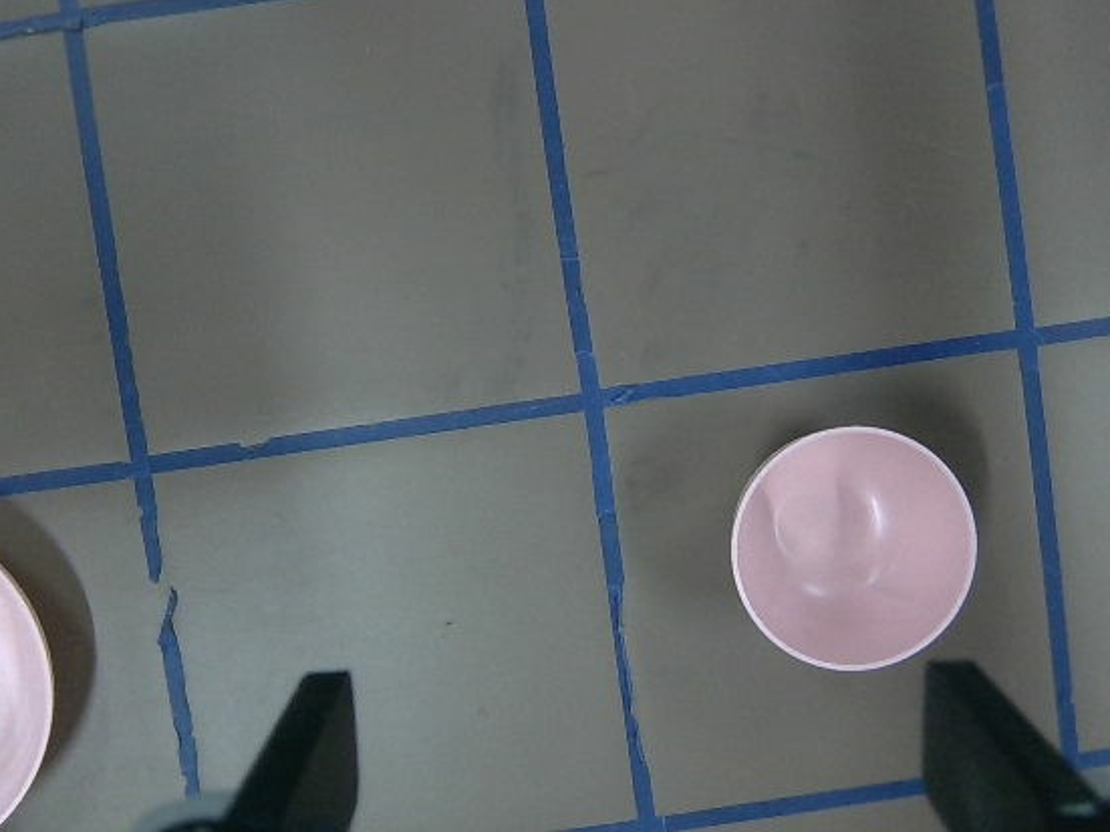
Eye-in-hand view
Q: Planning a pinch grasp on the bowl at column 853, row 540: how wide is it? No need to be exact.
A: ~12 centimetres
